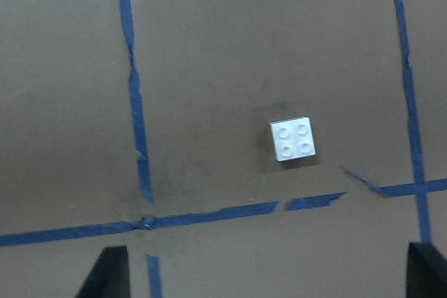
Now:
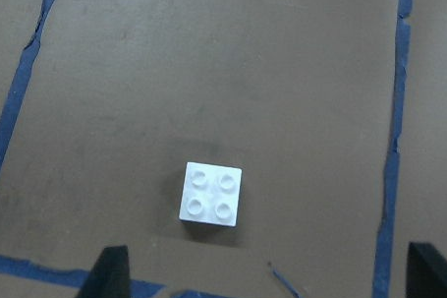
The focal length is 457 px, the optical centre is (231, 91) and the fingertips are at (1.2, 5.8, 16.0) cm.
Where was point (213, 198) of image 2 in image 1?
[296, 141]
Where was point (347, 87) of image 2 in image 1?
[363, 31]
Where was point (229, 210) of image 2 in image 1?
[308, 146]
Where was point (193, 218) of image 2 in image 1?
[286, 158]
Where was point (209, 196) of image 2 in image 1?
[293, 141]
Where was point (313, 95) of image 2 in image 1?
[341, 46]
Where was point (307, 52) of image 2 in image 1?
[327, 15]
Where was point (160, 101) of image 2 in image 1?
[236, 86]
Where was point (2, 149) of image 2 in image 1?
[144, 152]
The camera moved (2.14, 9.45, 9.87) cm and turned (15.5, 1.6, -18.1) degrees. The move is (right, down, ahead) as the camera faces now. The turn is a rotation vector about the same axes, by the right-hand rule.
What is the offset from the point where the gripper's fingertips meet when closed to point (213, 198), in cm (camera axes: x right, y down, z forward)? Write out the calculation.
Match in image 1: (296, 141)
Lens distortion: small
Without the rotation = (296, 141) rotated by (-15.5, -1.6, 18.1) degrees = (247, 288)
Shift in y = 288 - 198 = 90 px
Pixels from centre = 288 - 91 = 197 px
Depth = (focal length · move down - pixels from centre · move ahead) / shift = (457 · 9.45 - 197 · 9.87) / 90 = (4318.65 - 1944.39) / 90 = 2374.26 / 90 = 26.4 cm
Right of the camera = (x - centre x) · depth / focal length = (213 - 231) · 26.4 / 457 = -1.0 cm
Down from the camera = (y - centre y) · depth / focal length = (198 - 91) · 26.4 / 457 = 6.2 cm
From the fingertips = (right, down, depth) - fingertips = (-1.0, 6.2, 26.4) - (1.2, 5.8, 16.0) = (-2.2, 0.4, 10.4) cm
Between the fingers? no
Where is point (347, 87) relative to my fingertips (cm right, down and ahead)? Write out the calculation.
Match in image 1: (363, 31)
Lens distortion: small
Without the rotation = (363, 31) rotated by (-15.5, -1.6, 18.1) degrees = (344, 196)
Shift in y = 196 - 87 = 109 px
Pixels from centre = 196 - 91 = 105 px
Depth = (focal length · move down - pixels from centre · move ahead) / shift = (457 · 9.45 - 105 · 9.87) / 109 = (4318.65 - 1036.35) / 109 = 3282.3 / 109 = 30.1 cm
Right of the camera = (x - centre x) · depth / focal length = (347 - 231) · 30.1 / 457 = 7.6 cm
Down from the camera = (y - centre y) · depth / focal length = (87 - 91) · 30.1 / 457 = -0.3 cm
From the fingertips = (right, down, depth) - fingertips = (7.6, -0.3, 30.1) - (1.2, 5.8, 16.0) = (6.4, -6.1, 14.1) cm
Between the fingers? no
